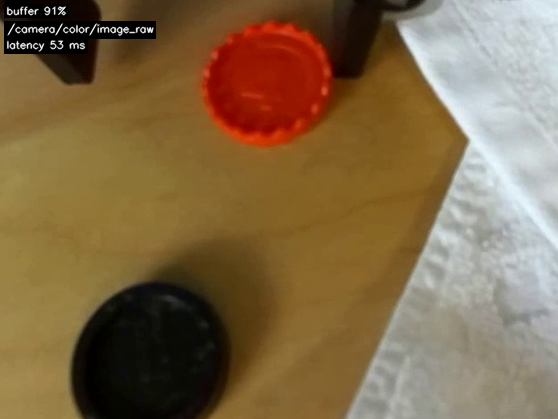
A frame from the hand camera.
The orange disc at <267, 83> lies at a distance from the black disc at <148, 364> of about 3 inches.
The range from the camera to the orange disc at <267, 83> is 6 inches.
